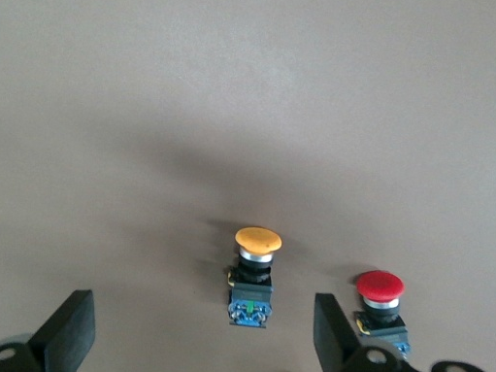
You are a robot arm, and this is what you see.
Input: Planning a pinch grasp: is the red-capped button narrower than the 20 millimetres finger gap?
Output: No
